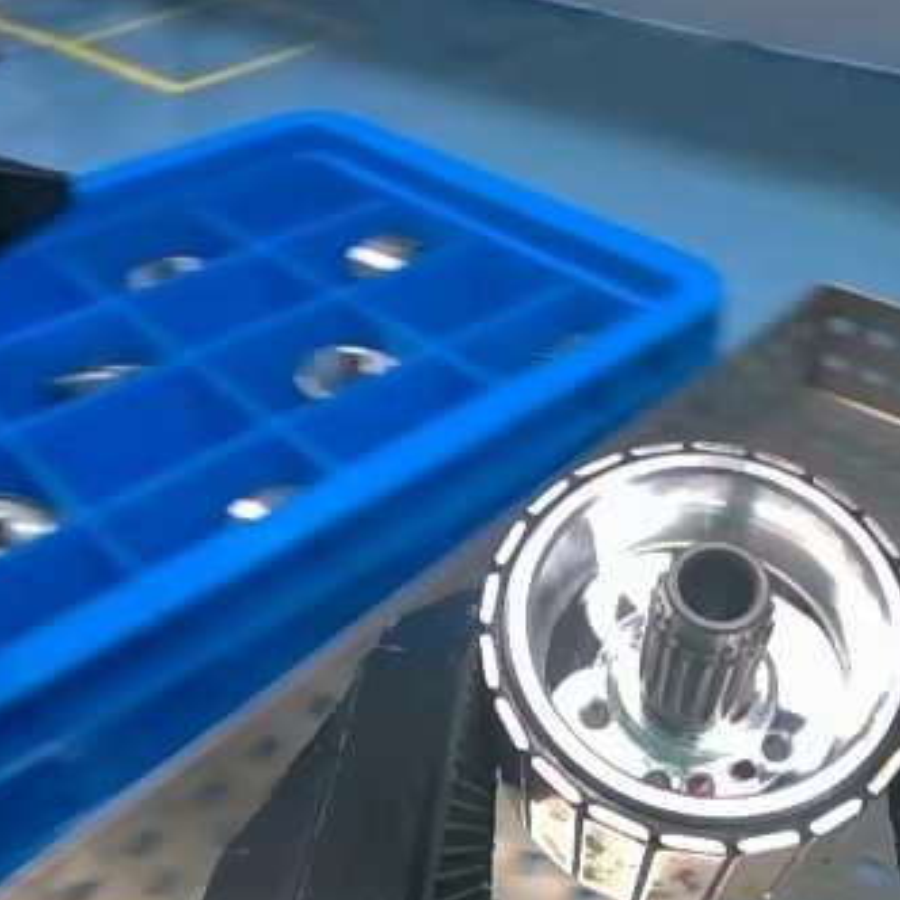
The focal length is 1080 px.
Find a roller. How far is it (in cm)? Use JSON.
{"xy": [700, 657], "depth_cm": 7.8}
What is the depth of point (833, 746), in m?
0.08
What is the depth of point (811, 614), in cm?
8.8
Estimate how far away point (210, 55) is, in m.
0.82
